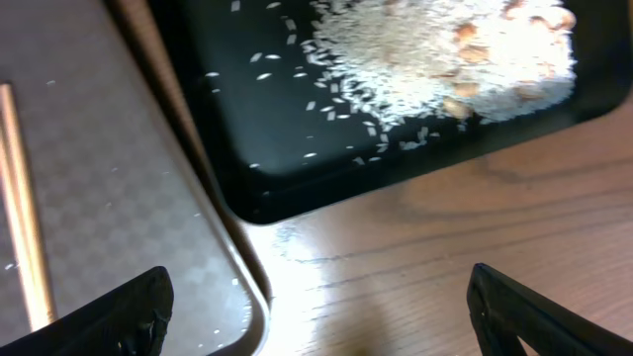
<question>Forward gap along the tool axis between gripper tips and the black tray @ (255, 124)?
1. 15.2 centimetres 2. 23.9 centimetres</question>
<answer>1</answer>
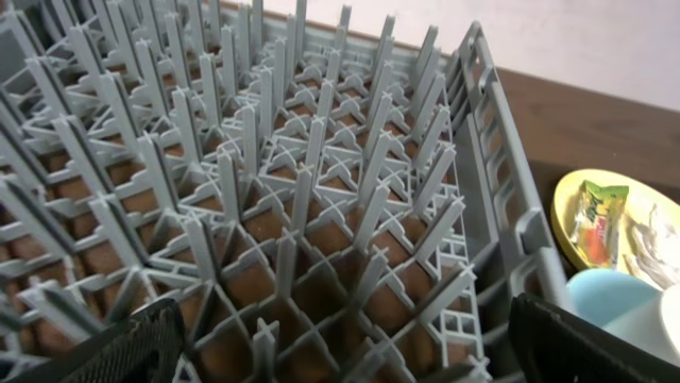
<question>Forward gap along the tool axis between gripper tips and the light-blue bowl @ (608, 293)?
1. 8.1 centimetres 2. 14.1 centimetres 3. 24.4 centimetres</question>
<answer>2</answer>
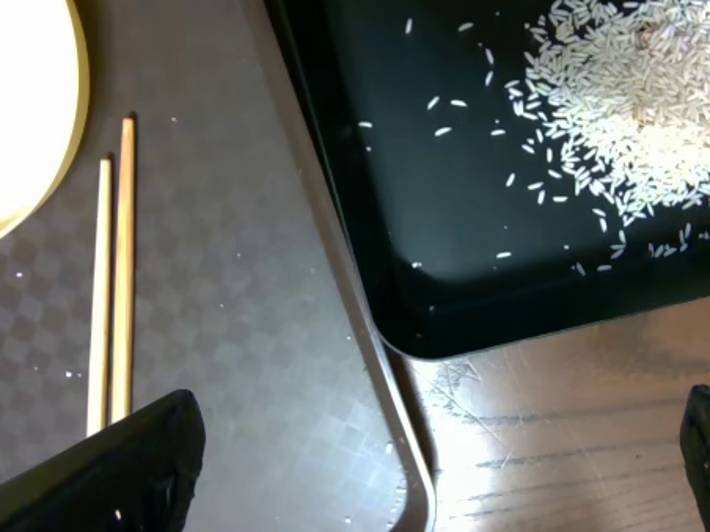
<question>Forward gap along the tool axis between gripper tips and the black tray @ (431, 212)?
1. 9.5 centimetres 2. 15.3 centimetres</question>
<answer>2</answer>
